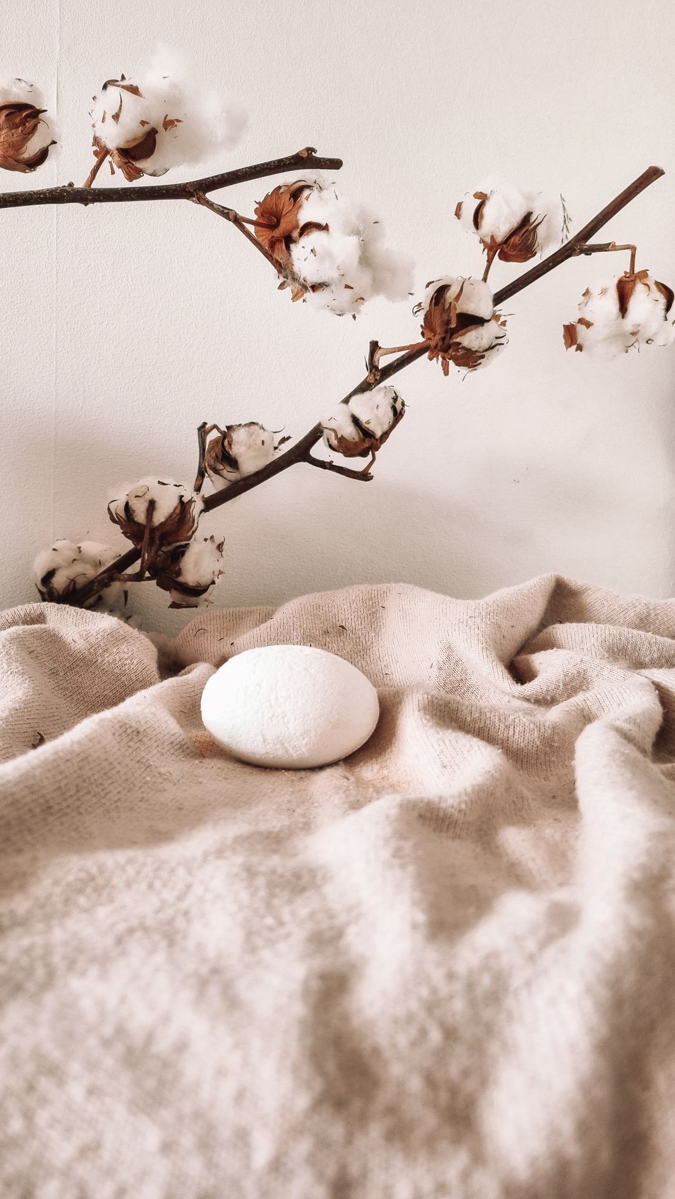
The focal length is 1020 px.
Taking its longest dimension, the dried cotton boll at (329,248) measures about 7.3 centimeters.
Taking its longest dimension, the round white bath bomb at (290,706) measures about 6.9 centimeters.
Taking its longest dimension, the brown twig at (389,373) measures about 37.1 centimeters.
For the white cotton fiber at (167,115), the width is 6.1 centimeters.
